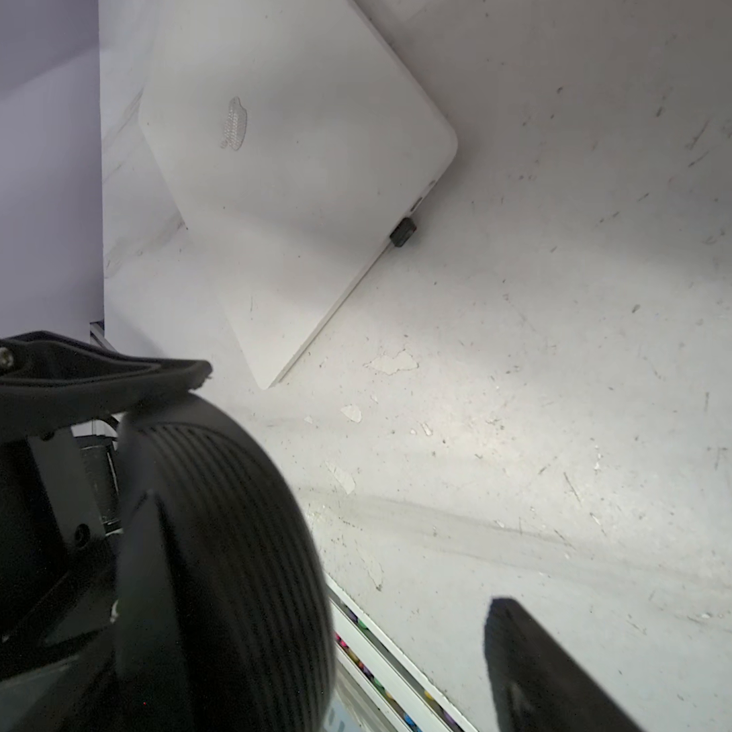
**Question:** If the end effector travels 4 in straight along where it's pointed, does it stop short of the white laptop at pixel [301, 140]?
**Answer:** Yes.

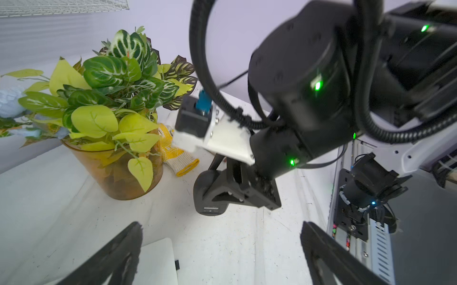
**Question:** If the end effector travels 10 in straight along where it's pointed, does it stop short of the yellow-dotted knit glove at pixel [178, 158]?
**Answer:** Yes.

